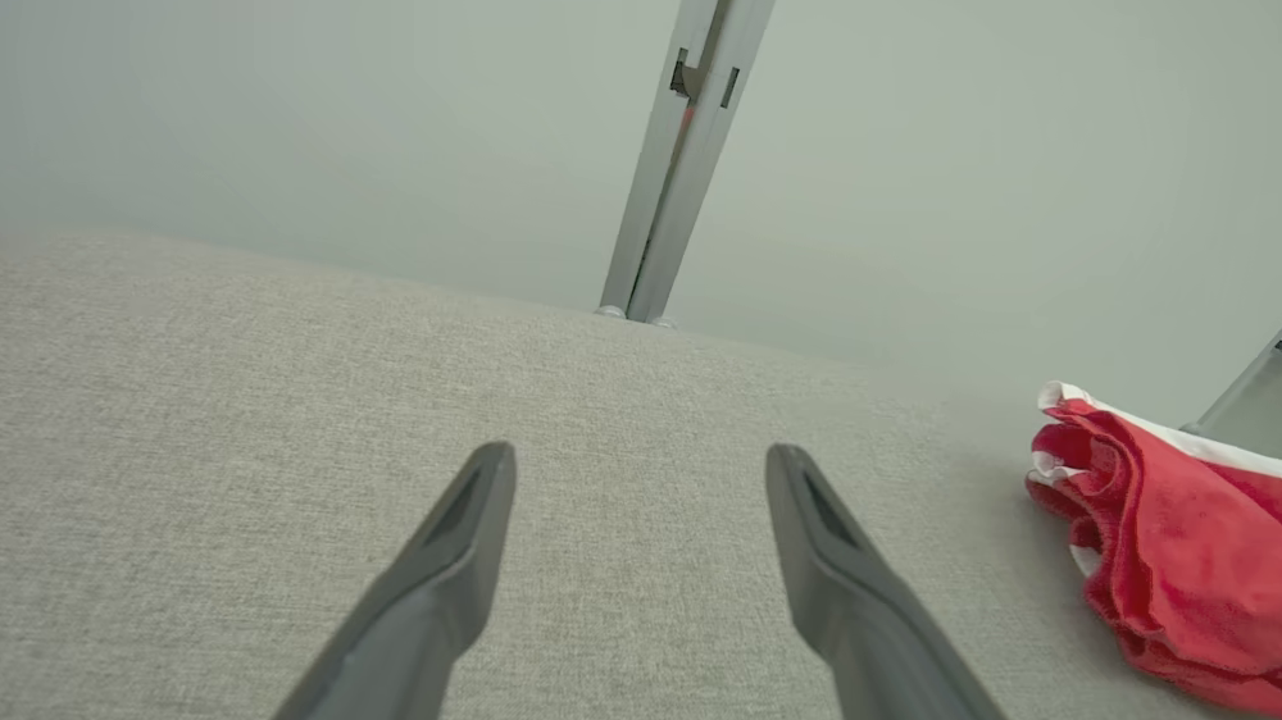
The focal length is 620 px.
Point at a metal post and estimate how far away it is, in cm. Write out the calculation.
Position in the image: (678, 154)
Opposite edges: (644, 137), (718, 159)
Size in pixels = √((718 - 644)² + (159 - 137)²) = 77 px
Actual size ≈ 7.7 cm
Distance from the camera = focal length × actual size / size in pixels = 620 × 7.7 / 77 = 62.0 cm
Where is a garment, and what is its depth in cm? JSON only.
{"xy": [1199, 572], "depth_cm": 23.8}
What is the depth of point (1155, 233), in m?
0.764
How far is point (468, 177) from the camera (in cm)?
58.6
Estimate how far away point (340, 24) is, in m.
0.498
